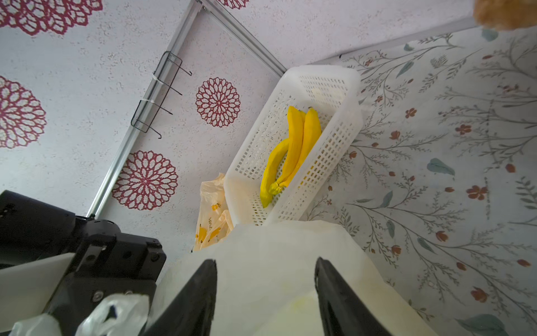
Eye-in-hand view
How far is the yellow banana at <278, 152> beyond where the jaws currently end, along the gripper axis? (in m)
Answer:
0.412 m
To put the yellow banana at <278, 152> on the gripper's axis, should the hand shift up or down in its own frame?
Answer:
down
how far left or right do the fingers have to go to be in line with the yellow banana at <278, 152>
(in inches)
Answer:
1.2 in right
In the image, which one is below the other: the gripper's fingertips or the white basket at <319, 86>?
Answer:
the gripper's fingertips
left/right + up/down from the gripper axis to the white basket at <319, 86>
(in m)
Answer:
0.114 m right, 0.046 m up
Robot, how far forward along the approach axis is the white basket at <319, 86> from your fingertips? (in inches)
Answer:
14.8 in
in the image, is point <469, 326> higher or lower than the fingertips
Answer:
lower
